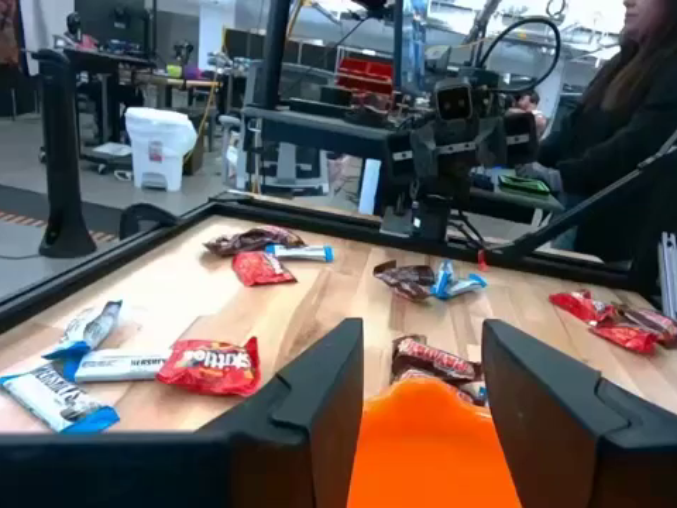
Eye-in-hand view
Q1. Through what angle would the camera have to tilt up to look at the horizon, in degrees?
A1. 21°

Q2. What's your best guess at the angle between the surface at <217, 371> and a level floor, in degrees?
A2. 15°

